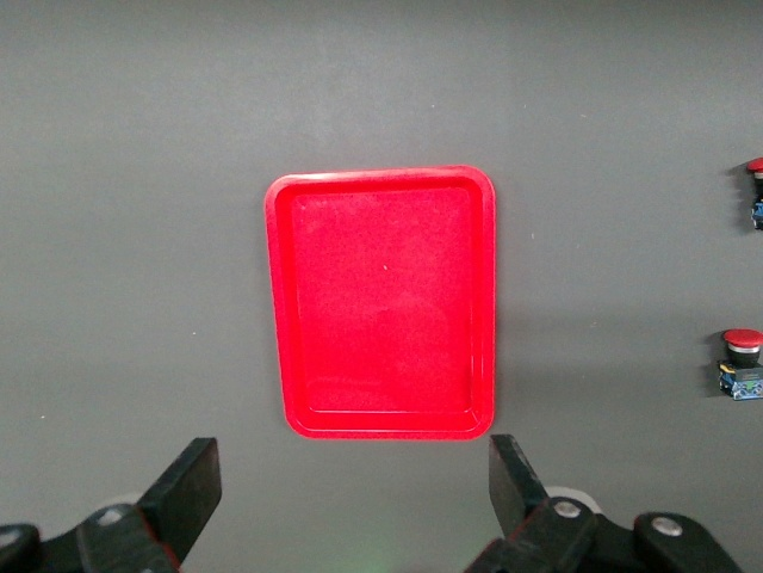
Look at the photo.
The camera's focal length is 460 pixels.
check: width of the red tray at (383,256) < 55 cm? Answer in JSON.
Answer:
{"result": true}
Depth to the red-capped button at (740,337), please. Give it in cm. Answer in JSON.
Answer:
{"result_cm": 52.7}
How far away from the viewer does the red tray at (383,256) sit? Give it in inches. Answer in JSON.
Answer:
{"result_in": 22.3}
